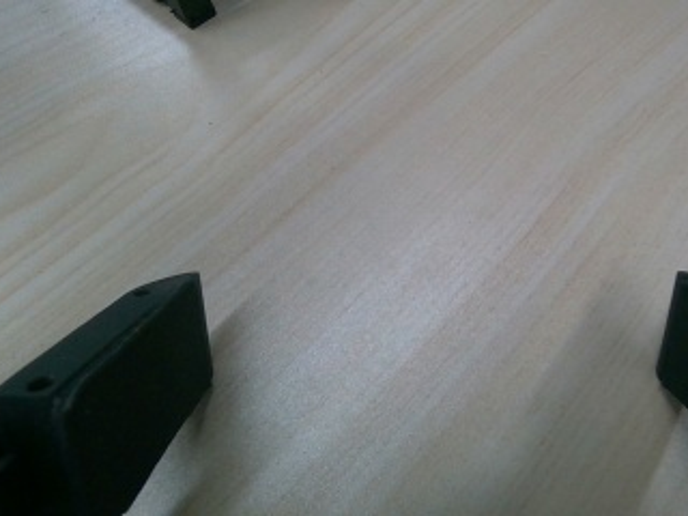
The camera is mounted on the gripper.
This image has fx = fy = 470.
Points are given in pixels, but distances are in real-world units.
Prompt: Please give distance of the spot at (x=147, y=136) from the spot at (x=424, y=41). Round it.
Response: approximately 5 in

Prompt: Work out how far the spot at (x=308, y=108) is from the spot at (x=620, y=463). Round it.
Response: approximately 6 in

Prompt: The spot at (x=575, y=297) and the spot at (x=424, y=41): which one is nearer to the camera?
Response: the spot at (x=575, y=297)

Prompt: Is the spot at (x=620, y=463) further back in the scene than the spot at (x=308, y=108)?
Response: no

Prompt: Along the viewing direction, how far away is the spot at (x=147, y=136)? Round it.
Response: approximately 7 in

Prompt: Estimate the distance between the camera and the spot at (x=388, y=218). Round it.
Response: approximately 6 in

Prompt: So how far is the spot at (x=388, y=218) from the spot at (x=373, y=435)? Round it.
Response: approximately 3 in

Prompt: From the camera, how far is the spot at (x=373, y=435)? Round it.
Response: approximately 5 in

